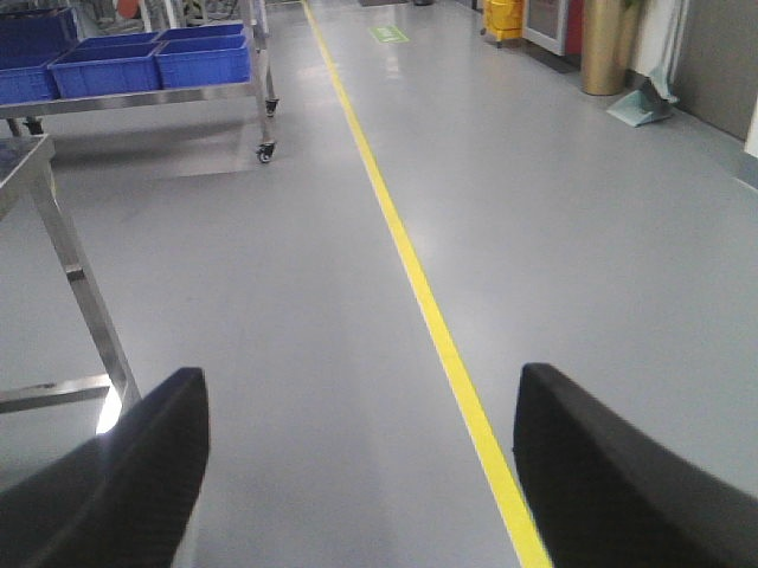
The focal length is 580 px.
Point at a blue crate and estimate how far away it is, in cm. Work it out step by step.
Position in the image: (92, 71)
Opposite edges: (54, 75), (155, 67)
Size in the image = sqrt((155 - 54)^2 + (75 - 67)^2) = 101 px
Physical size: about 45.9 cm
Depth = focal length * physical size / size in the image = 580 * 45.9 / 101 = 263.6 cm
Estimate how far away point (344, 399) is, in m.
1.514
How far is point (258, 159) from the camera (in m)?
2.961
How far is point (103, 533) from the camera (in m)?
0.072
